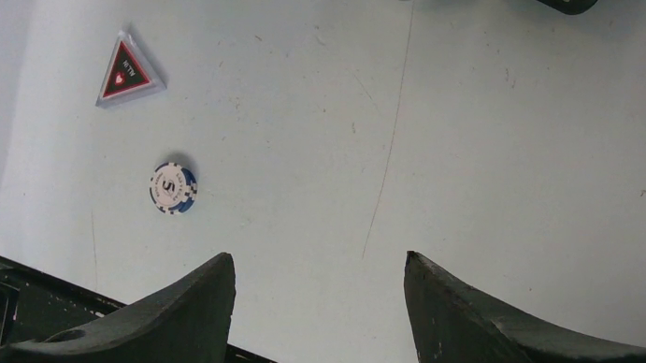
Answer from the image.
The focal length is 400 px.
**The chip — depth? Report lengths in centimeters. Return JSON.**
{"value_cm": 33}

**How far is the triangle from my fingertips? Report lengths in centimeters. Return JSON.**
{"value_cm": 30}

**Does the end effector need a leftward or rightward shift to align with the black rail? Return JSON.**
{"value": "left"}

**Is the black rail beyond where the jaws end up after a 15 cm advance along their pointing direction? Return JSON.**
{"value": false}

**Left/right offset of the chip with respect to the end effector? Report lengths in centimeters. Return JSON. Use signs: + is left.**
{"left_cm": 12}

